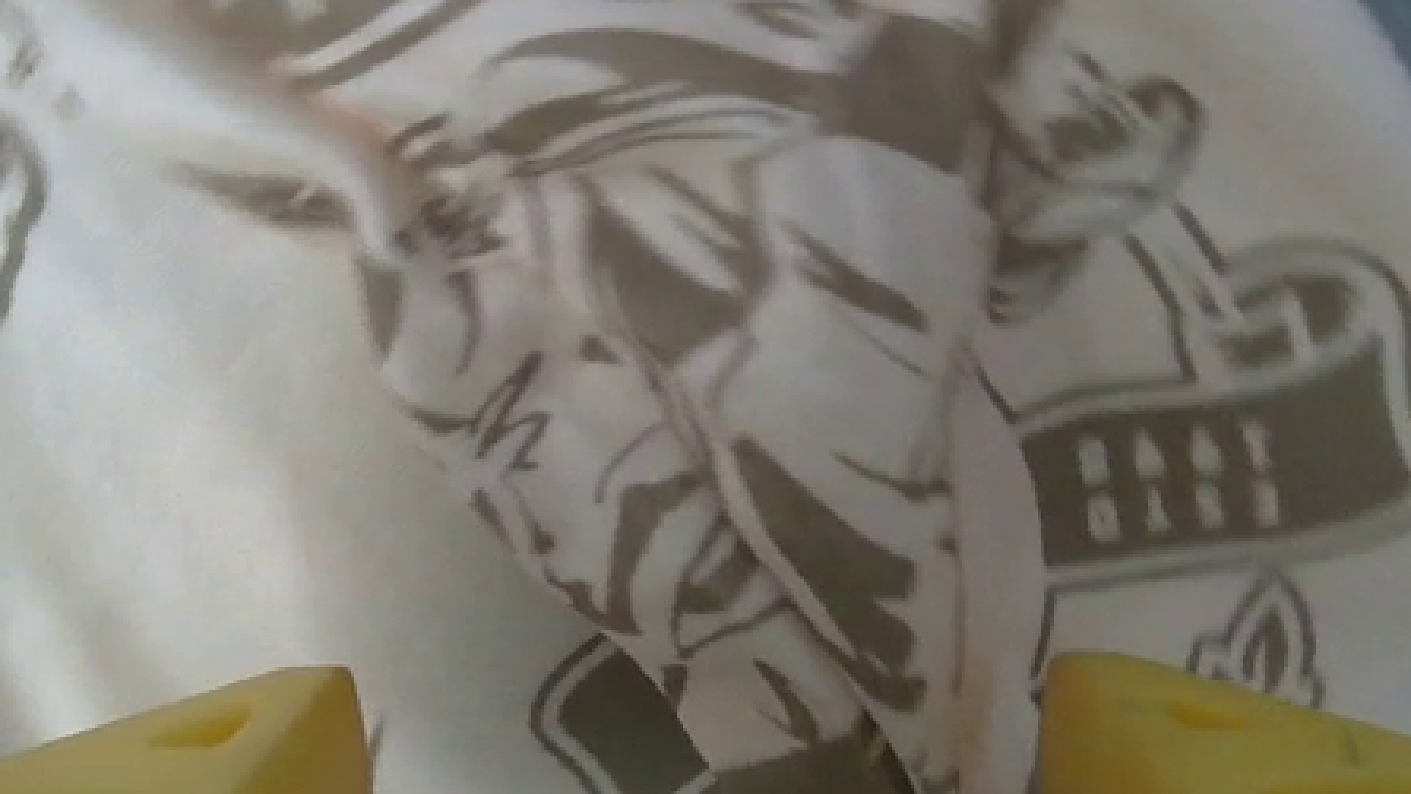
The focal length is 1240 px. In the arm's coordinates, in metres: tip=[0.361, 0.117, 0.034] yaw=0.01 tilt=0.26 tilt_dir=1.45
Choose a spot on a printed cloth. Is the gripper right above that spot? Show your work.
Printed cloth: at (748, 406)
Where the gripper would land: (704, 719)
Error right in the picture ≈ 0.003 m
Error up in the picture ≈ 0.025 m
Picture right, in the arm's axes = (cos(yaw), sin(yaw)) = (cos(0.01), sin(0.01)) = (1.000, 0.010)
Picture up, in the arm's axes = (-sin(yaw), cos(yaw)) = (-0.010, 1.000)
Move = error right × picture right + error up × picture up = 0.003 × (1.000, 0.010) + 0.025 × (-0.010, 1.000) = (0.003, 0.025) m
New position = tip + move = (0.361, 0.117) + (0.003, 0.025) = (0.364, 0.142) m
Length of the move = √(0.003² + 0.025²) = 0.025 m
Lined up (within 0.02 m)? 0.025 ≥ 0.02, so no
